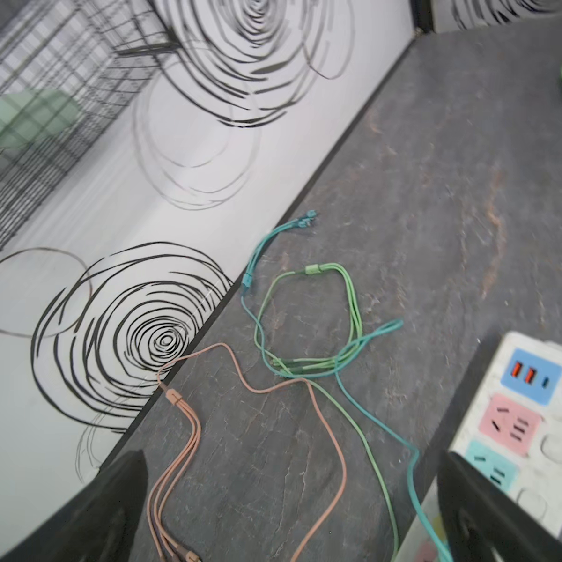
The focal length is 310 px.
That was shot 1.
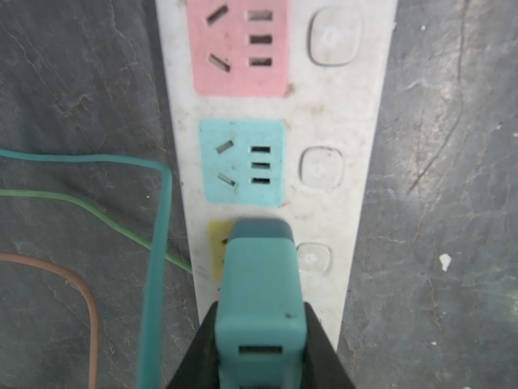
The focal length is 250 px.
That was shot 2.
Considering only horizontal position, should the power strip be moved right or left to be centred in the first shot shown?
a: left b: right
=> a
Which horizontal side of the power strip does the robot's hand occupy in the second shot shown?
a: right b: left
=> b
